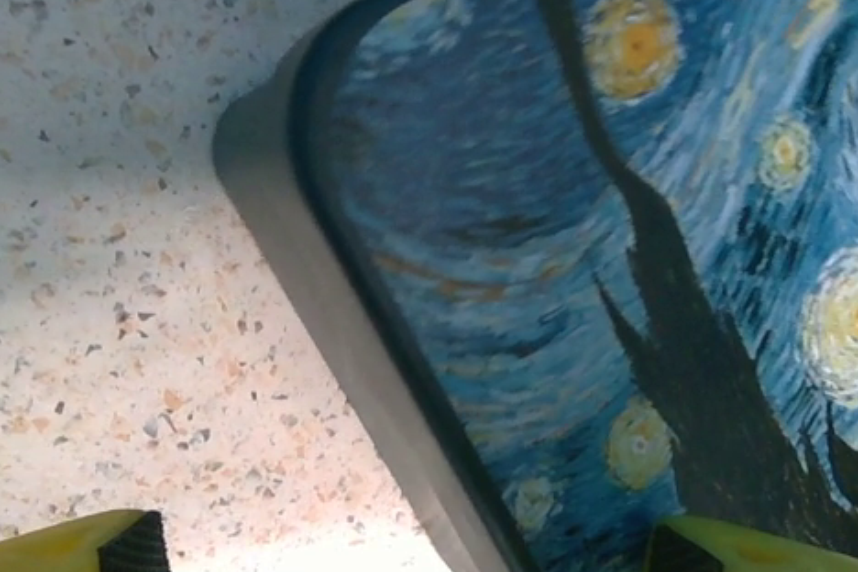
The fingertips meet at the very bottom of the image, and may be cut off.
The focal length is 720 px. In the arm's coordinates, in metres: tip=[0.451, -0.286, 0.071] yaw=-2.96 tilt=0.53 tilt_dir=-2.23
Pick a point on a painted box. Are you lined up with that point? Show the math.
Painted box: pixel (686, 215)
Spot straight below the gripper: (287, 418)
Offset right in the image ≈ 0.029 m
Offset up in the image ≈ 0.043 m
Image right, in the arm's axes = (cos(yaw), sin(yaw)) = (cos(-2.96), sin(-2.96)) = (-0.984, -0.181)
Image up, in the arm's axes = (-sin(yaw), cos(yaw)) = (0.181, -0.984)
Move = offset right × image right + offset up × image up = 0.029 × (-0.984, -0.181) + 0.043 × (0.181, -0.984) = (-0.021, -0.048) m
New position = tip + move = (0.451, -0.286) + (-0.021, -0.048) = (0.430, -0.334) m
Length of the move = √((-0.021)² + (-0.048)²) = 0.052 m
Lined up (within 0.02 m)? 0.052 ≥ 0.02, so no
